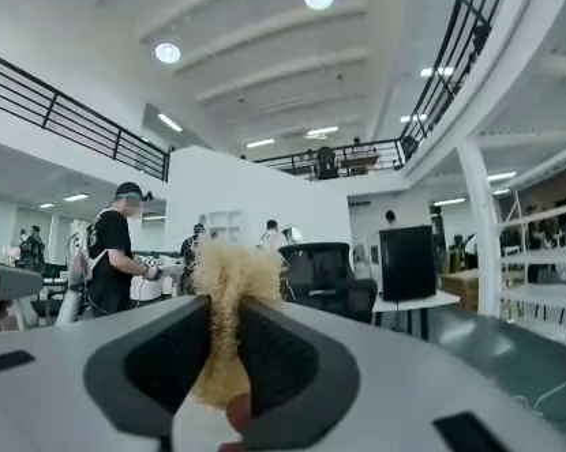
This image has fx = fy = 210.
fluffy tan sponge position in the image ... (222, 286)
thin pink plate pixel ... Not in frame.
